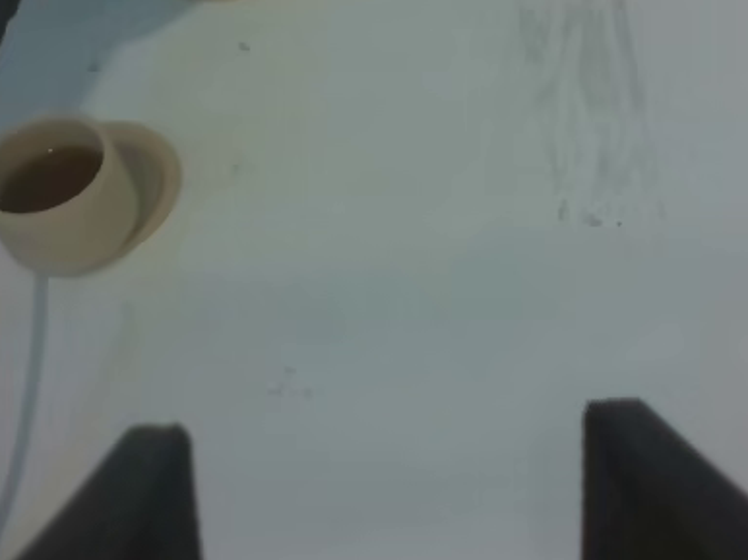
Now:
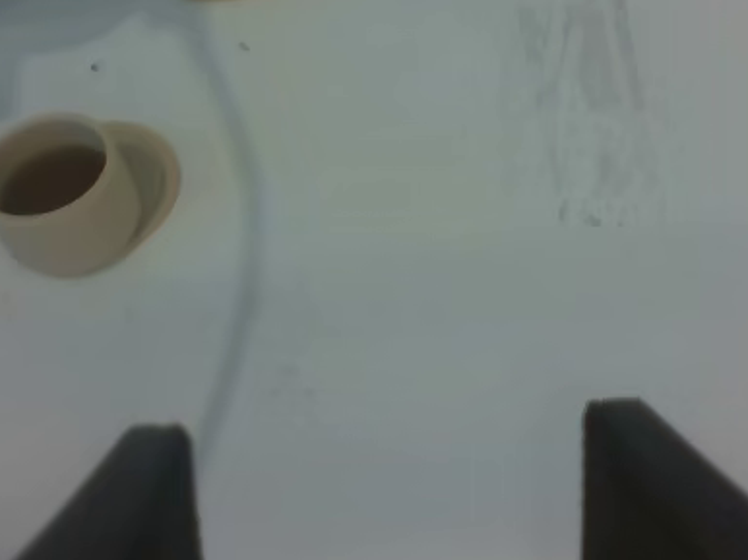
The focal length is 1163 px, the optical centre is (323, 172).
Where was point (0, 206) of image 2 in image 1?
[0, 205]
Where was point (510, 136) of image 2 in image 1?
[509, 136]
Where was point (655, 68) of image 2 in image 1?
[655, 68]
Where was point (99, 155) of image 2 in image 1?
[97, 155]
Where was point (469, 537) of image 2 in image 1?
[466, 536]
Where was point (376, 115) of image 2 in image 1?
[376, 115]
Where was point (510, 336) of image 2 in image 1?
[508, 335]
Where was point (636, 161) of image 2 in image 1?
[635, 161]
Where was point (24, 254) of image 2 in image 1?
[23, 254]
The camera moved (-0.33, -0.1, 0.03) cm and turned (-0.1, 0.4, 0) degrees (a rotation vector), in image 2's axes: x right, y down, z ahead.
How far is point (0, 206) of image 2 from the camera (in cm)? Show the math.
Same point in image 1: (0, 205)
Lens distortion: small
With the camera's turn undone = (0, 205) rotated by (0.1, -0.4, 0) degrees = (-9, 203)
Parallax in x = -9 − 0 = -9 px, too small to triangulate
Depth ≈ 42.0 cm
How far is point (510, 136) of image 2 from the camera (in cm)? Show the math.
Same point in image 1: (509, 136)
Lens distortion: small
With the camera's turn undone = (509, 136) rotated by (0.1, -0.4, 0) degrees = (501, 134)
Parallax in x = 501 − 510 = -9 px, too small to triangulate
Depth ≈ 44.2 cm
